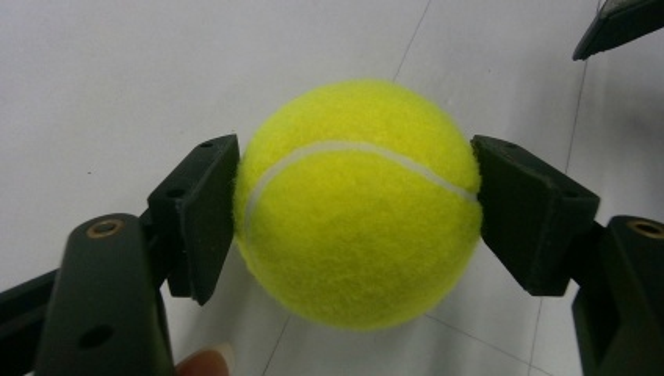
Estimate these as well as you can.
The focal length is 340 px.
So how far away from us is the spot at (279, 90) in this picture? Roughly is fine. 14 cm.
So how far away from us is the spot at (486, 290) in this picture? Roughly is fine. 14 cm.
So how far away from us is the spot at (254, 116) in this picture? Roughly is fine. 14 cm.
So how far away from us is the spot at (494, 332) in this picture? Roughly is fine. 13 cm.
